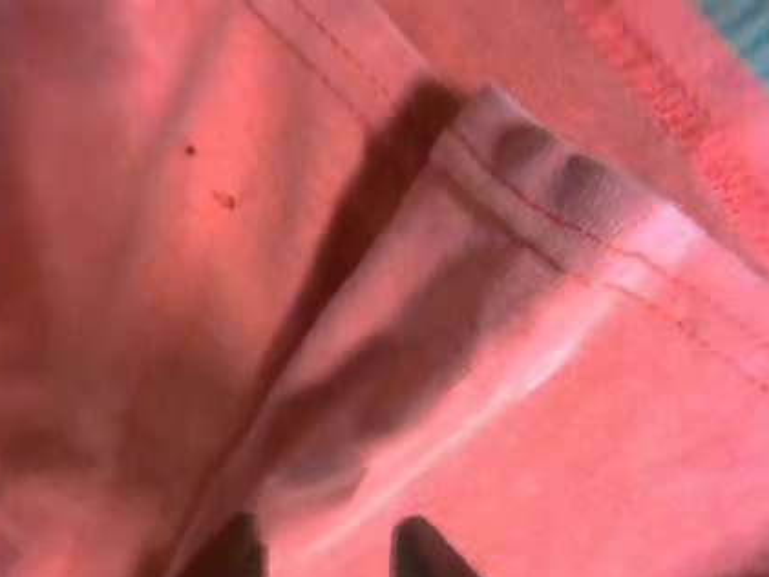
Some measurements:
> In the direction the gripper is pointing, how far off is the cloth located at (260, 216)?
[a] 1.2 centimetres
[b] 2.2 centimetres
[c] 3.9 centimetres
[c]
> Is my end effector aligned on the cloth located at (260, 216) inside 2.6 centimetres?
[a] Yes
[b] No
[b]
